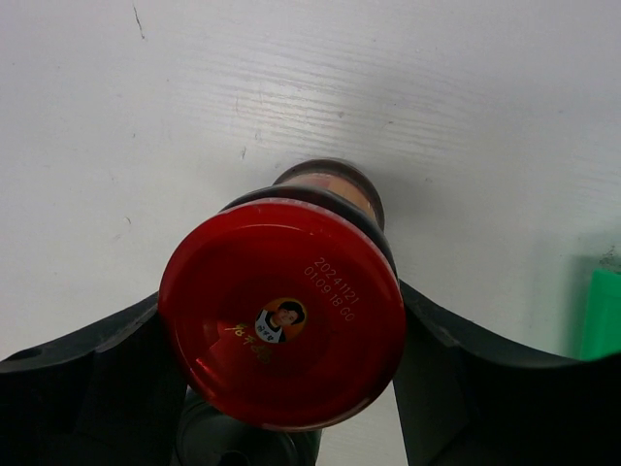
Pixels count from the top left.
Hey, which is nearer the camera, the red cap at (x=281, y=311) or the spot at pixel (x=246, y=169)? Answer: red cap at (x=281, y=311)
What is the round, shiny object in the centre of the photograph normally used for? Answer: Sealing a container
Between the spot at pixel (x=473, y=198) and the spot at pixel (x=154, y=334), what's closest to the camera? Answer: spot at pixel (x=154, y=334)
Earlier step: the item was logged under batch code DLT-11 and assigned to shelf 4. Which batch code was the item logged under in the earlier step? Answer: The item was logged under batch code DLT-11.
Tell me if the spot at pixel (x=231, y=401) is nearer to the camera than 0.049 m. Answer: nope
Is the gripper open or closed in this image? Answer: The gripper is at least partly open, as its jaws are apart with an object between them.
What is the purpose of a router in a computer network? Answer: A router forwards data packets between different networks.
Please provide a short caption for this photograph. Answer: A jar with a shiny red lid is seen from above between dark gripper jaws over a pale surface.
